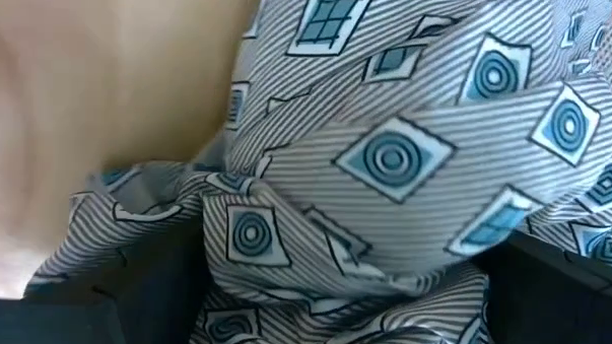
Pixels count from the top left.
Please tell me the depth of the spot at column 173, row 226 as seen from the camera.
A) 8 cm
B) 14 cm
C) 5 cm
A) 8 cm
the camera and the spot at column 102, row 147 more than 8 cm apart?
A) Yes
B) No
A) Yes
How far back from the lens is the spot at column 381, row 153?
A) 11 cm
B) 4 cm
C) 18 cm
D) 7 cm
D) 7 cm
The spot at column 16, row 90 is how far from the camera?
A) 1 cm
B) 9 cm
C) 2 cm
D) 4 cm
B) 9 cm
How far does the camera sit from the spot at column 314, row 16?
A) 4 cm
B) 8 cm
B) 8 cm
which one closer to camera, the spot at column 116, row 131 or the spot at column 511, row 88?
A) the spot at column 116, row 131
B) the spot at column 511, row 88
B) the spot at column 511, row 88
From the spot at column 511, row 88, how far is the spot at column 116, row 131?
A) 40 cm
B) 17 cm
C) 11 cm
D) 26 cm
C) 11 cm
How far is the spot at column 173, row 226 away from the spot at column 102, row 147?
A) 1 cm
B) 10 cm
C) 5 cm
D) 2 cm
C) 5 cm
